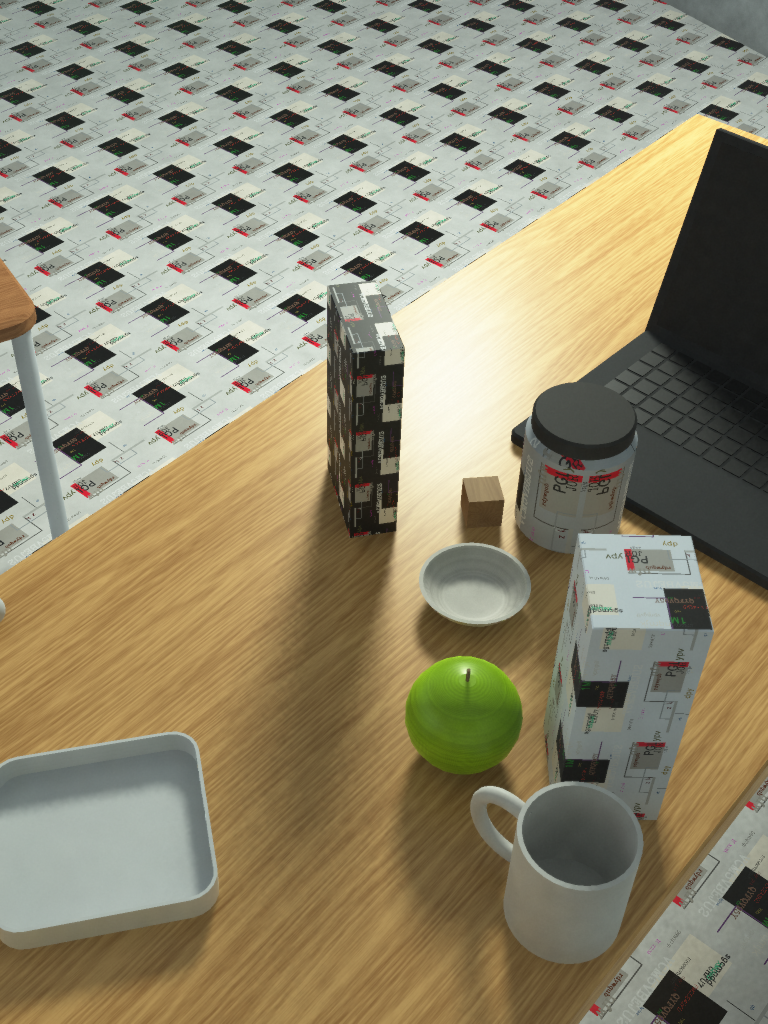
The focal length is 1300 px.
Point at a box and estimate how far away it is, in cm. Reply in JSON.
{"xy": [364, 406], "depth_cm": 92.1}
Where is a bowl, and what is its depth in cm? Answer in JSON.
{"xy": [474, 584], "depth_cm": 97.2}
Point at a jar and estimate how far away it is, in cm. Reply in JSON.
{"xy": [575, 465], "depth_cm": 93.7}
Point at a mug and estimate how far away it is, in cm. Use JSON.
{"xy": [572, 852], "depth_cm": 79.8}
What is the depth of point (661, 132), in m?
3.137
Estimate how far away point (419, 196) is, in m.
2.885
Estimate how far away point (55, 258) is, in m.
2.663
